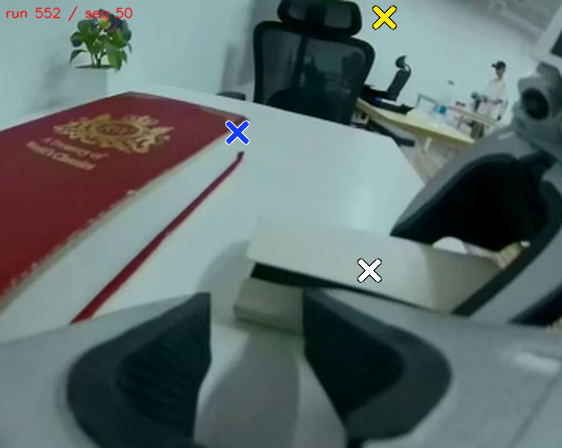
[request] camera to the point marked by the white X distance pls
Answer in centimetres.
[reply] 12.1 cm
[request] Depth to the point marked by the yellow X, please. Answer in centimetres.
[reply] 287.6 cm
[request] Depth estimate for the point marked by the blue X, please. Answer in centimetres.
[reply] 21.0 cm
